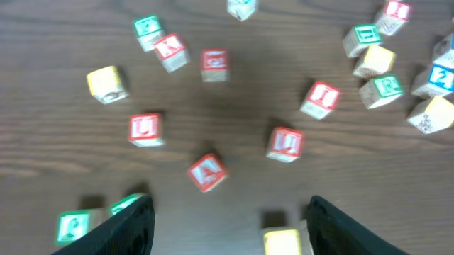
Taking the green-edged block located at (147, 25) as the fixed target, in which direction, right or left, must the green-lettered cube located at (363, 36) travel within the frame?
left
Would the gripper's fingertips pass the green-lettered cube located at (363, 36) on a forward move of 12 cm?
nope
